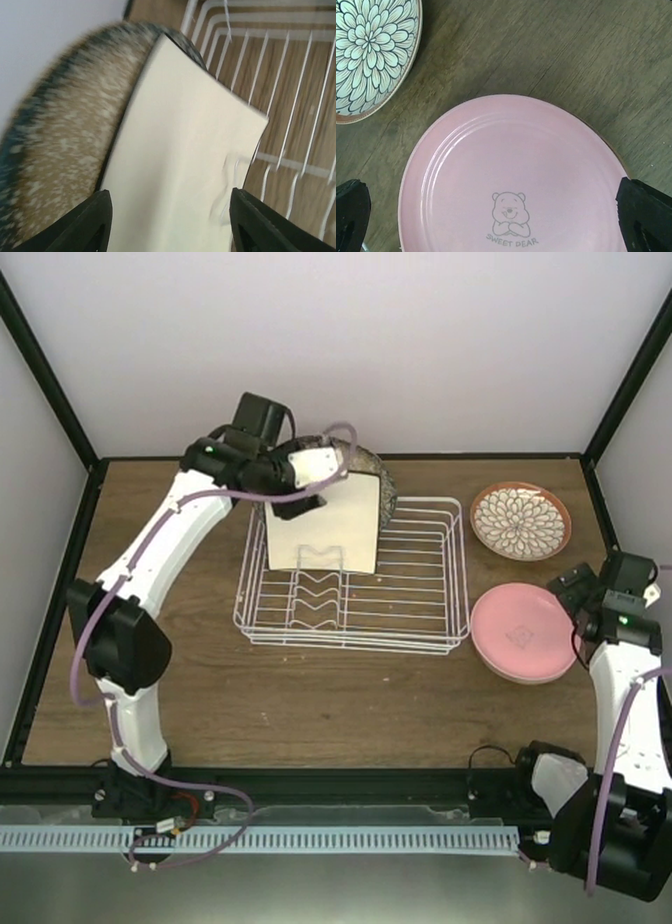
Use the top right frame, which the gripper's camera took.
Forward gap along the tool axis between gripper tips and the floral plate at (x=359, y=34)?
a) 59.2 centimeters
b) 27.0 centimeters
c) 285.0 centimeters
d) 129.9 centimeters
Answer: b) 27.0 centimeters
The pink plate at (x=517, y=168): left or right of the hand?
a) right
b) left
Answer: a) right
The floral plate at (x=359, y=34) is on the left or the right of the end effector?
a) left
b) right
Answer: a) left
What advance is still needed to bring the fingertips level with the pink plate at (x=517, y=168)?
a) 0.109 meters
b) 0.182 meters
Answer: a) 0.109 meters
